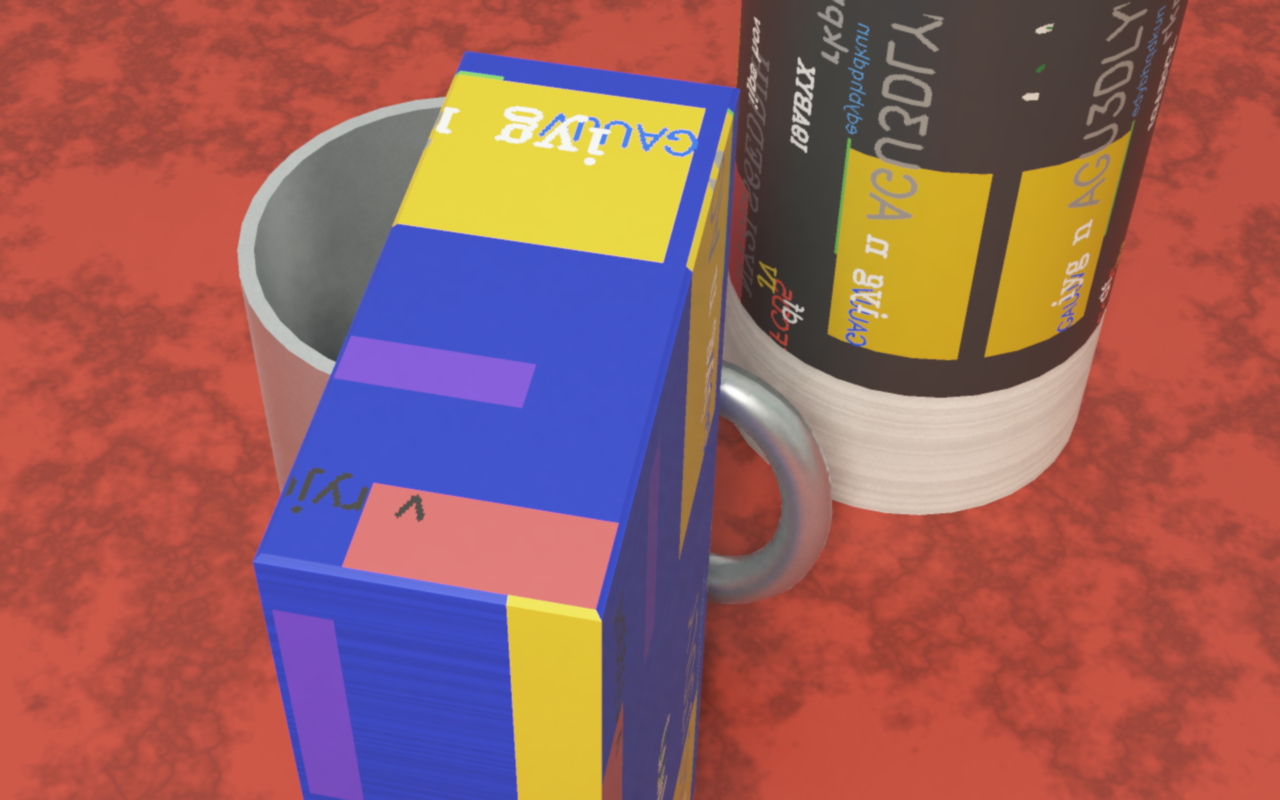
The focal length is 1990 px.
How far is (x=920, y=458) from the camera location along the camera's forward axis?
44.3cm

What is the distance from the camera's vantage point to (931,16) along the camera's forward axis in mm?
356

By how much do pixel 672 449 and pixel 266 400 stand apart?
14.5cm

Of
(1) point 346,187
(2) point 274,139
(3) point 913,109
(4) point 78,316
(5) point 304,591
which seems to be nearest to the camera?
(5) point 304,591

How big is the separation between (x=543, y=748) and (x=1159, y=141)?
36.8 cm

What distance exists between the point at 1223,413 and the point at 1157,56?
129 mm

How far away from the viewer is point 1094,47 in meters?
0.36

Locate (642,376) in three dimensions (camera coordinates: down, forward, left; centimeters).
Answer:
(-0.3, 23.5, 0.0)

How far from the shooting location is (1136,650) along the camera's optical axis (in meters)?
0.43

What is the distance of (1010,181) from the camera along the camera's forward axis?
38.3 centimetres

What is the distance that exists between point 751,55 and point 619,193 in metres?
0.15

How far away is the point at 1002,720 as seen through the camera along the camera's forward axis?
16.55 inches

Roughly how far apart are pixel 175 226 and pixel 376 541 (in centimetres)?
32.1

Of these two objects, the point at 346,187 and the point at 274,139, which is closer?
the point at 346,187

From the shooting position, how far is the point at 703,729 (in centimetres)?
41.8

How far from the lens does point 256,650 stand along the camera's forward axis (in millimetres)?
430

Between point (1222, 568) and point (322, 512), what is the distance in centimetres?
28.3

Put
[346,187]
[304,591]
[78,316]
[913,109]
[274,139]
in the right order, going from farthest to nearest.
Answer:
[274,139]
[78,316]
[346,187]
[913,109]
[304,591]

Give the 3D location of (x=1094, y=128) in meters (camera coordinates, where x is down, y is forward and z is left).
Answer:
(-0.052, 0.380, -0.087)

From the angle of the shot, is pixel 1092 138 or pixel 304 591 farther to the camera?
pixel 1092 138

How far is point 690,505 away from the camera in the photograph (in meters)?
0.30

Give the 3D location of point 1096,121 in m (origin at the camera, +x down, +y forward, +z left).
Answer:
(-0.053, 0.379, -0.087)

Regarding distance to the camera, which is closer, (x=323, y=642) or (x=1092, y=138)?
(x=323, y=642)
